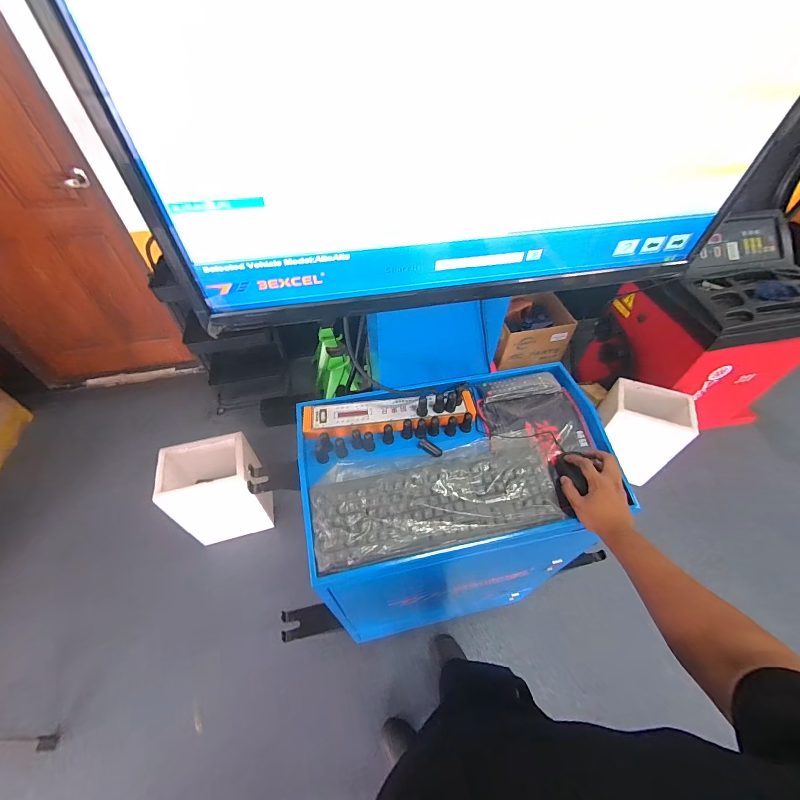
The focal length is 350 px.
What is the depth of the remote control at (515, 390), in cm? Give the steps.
Edge pixels: (481, 393), (558, 382)
Actual size parallel to the image plane ≈ 17.2 cm
Size in pixels = √((558 - 481)² + (393 - 382)²) = 78 px
Depth = focal length × actual size / size in pixels = 350 × 17.2 / 78 = 77.2 cm
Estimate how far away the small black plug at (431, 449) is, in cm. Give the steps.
Edge pixels: (419, 441), (441, 455)
Actual size parallel to the image plane ≈ 5.2 cm
Size in pixels = √((441 - 419)² + (455 - 441)²) = 26 px
Depth = focal length × actual size / size in pixels = 350 × 5.2 / 26 = 70.0 cm
